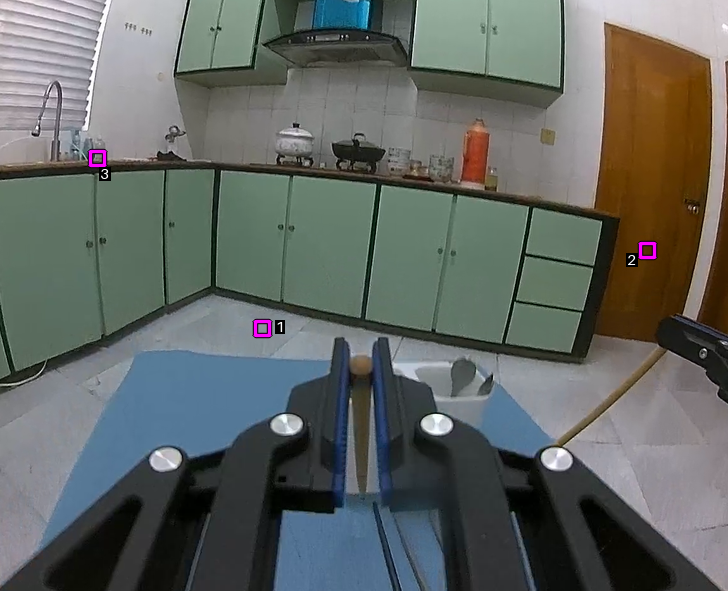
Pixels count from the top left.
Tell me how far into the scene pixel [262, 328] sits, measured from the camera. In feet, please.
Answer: Around 6.3 feet
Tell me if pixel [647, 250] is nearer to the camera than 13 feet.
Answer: Yes
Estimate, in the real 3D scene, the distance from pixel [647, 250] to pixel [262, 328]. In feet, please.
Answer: Around 7.9 feet
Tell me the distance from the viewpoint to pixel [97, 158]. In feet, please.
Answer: Around 5.4 feet
